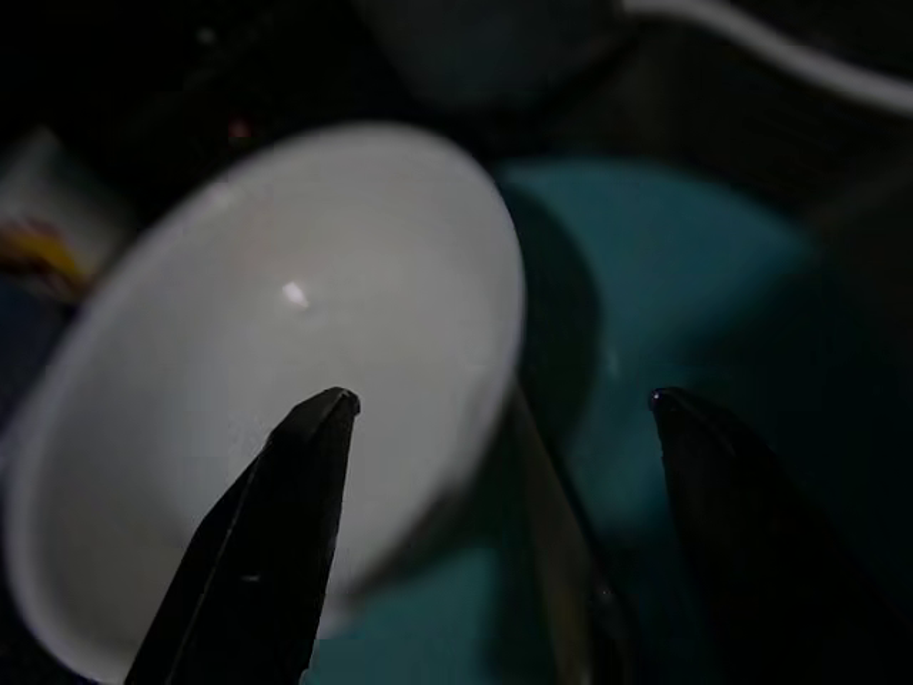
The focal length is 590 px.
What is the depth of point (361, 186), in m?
0.168
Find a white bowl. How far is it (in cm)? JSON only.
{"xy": [273, 371], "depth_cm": 18.8}
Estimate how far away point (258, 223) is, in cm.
18.4
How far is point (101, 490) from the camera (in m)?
0.160
